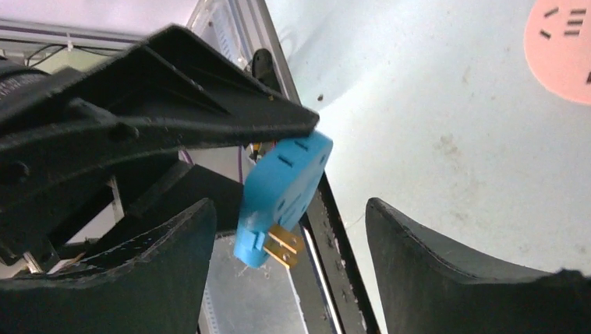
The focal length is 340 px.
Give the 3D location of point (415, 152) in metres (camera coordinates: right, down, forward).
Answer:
(0.123, -0.014, 0.344)

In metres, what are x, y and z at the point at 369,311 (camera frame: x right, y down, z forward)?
(0.093, 0.182, 0.422)

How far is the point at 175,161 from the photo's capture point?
0.693 ft

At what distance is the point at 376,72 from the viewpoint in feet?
1.209

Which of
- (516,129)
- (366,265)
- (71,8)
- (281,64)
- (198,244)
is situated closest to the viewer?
(198,244)

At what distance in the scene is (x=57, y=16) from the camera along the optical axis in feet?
1.934

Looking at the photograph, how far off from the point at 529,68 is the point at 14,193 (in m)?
0.324

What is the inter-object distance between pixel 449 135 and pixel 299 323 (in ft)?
1.207

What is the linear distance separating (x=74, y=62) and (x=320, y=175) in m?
0.702

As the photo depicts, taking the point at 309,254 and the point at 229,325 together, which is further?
the point at 229,325

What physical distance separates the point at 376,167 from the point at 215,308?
0.568 metres

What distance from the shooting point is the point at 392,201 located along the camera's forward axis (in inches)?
14.63

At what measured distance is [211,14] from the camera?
62.6 centimetres

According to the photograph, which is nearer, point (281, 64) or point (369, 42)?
point (369, 42)

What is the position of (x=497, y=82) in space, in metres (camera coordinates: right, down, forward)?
(0.168, -0.070, 0.279)

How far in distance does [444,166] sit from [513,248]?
9.0 centimetres

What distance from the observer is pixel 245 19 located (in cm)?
54.0

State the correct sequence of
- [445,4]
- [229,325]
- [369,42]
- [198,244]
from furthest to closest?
[229,325] → [369,42] → [445,4] → [198,244]

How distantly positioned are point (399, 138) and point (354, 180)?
8.1 cm

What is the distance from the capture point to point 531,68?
235 millimetres

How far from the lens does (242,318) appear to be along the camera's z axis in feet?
2.178

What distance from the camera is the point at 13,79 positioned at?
0.145 m

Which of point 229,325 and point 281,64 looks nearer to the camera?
point 281,64
